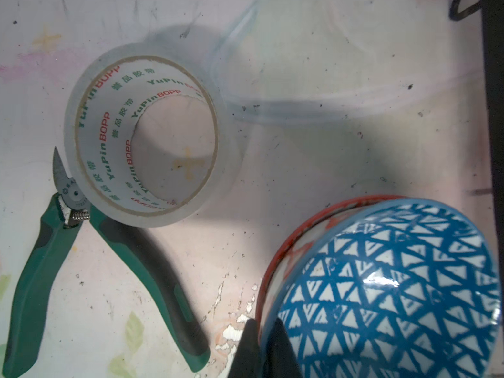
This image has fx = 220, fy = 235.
Operator: Which half of the picture would contain the part of the blue bowl near (x=387, y=306), right or left, after a flip that keeps the left and right edges where they are?
Options: left | right
Robot: right
Operator: Which side should I shove the tape roll from, left or right, so it slides out of the frame across the more distant side edge?
Options: left | right
Robot: left
